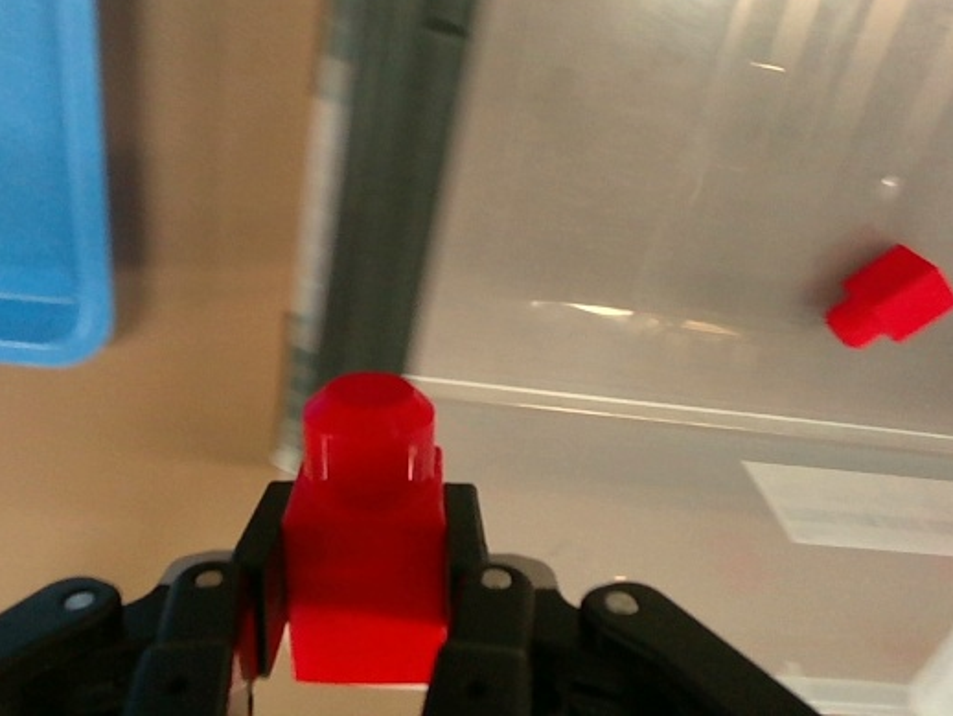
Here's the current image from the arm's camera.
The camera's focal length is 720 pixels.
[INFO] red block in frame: yes
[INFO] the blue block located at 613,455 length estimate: no blue block in this image
